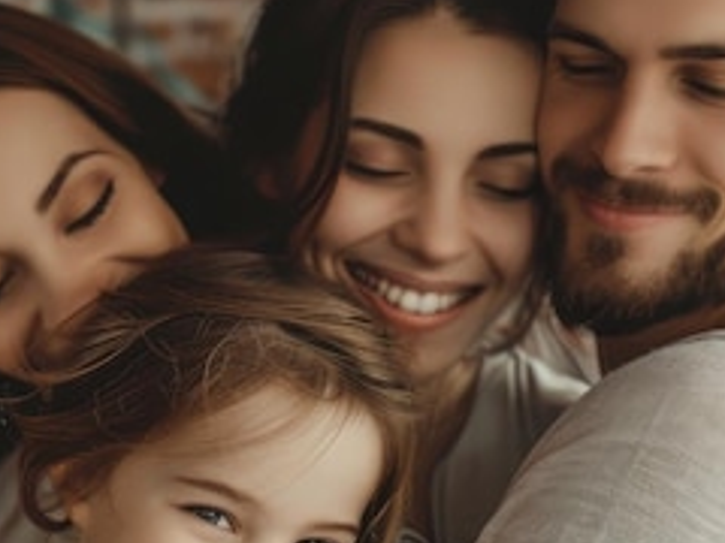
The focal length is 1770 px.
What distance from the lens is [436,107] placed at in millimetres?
1442

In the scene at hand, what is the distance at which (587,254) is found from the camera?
54.2 inches

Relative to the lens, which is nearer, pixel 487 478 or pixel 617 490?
pixel 617 490

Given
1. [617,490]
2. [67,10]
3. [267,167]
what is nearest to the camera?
[617,490]

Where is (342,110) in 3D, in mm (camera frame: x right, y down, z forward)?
(-16, -132, 1467)

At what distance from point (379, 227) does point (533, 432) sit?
0.77ft

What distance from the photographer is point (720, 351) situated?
114cm

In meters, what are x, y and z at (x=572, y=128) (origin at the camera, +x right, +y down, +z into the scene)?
(0.16, -0.11, 1.39)

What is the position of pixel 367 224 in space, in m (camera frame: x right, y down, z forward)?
(0.00, -0.04, 1.48)

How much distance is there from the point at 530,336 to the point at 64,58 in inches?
21.2

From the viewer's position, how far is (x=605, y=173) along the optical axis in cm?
135

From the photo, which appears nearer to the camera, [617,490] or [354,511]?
[617,490]

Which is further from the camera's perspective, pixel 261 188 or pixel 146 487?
pixel 261 188

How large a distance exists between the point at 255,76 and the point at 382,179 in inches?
9.7

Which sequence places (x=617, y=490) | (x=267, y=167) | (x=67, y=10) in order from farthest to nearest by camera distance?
(x=67, y=10) → (x=267, y=167) → (x=617, y=490)

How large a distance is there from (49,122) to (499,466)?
484 mm

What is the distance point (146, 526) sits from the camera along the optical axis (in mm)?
1338

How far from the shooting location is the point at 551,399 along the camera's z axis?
1.59 meters

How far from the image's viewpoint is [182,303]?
1375 mm

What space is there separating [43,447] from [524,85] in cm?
49

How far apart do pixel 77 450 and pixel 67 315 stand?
4.9 inches

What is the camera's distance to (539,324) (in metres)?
1.79

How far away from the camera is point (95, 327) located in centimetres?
139
